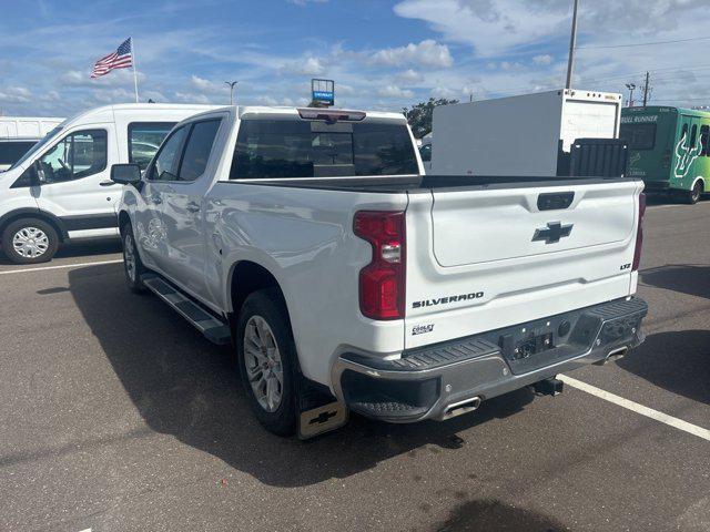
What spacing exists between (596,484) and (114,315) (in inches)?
196

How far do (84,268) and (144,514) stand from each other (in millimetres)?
6714

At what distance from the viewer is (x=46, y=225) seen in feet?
29.9

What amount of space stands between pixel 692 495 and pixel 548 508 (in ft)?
2.61

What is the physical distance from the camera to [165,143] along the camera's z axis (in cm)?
545

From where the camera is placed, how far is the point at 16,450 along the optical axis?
135 inches

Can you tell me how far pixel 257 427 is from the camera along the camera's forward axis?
12.0ft

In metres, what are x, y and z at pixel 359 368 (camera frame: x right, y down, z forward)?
(0.02, 0.47, 2.60)

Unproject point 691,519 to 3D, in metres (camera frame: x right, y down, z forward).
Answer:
(1.66, 1.25, 2.78)

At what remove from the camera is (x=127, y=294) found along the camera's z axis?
7.00 meters

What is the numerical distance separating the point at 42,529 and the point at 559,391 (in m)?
3.00

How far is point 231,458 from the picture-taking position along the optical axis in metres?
3.31

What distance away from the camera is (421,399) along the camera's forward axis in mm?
2568

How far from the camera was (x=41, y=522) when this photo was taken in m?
2.77

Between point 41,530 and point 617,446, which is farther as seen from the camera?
point 617,446

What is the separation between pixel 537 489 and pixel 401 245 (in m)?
1.59

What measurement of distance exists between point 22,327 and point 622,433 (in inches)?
219

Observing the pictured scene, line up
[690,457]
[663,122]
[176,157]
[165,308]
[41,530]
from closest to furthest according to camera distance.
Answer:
1. [41,530]
2. [690,457]
3. [176,157]
4. [165,308]
5. [663,122]

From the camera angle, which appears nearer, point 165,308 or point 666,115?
point 165,308

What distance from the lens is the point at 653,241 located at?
1100cm

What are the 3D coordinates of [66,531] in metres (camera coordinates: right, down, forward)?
(-1.39, 1.28, 2.71)

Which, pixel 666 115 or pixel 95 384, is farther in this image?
pixel 666 115

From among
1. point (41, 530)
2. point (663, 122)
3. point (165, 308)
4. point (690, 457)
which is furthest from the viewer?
point (663, 122)
